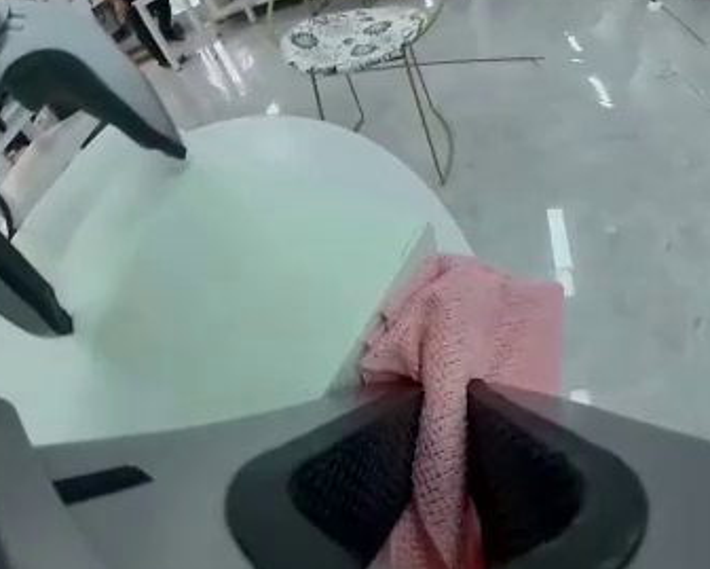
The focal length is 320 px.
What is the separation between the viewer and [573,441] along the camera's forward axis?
0.195 feet

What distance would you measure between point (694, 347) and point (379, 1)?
2.950 m

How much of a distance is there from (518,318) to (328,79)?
1825mm

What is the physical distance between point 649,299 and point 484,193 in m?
0.576

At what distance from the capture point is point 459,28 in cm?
145.8

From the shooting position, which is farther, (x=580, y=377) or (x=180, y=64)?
(x=180, y=64)

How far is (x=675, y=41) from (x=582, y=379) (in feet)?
6.719

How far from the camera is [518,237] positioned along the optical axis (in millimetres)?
808

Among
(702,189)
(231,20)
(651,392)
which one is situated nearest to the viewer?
(651,392)

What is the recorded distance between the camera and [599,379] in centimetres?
59.2

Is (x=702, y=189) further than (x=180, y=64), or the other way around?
(x=180, y=64)

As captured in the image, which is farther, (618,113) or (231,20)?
(231,20)

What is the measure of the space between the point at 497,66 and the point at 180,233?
5.324 ft

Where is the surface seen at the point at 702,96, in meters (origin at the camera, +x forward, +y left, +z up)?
(0.713, -1.503, 0.801)

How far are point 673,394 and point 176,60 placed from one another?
3.862m

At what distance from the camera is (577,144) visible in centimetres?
86.0

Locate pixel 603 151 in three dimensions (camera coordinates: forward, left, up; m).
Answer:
(0.812, -0.837, 0.444)

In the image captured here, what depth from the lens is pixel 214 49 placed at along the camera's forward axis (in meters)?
2.340

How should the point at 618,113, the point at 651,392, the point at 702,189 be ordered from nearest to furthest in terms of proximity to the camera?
the point at 651,392
the point at 702,189
the point at 618,113

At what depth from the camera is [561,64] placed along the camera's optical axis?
1065mm

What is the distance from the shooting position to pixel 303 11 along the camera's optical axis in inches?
89.58

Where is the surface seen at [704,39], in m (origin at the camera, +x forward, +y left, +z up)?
(0.808, -2.030, 1.443)

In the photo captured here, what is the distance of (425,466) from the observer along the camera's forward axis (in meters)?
0.105
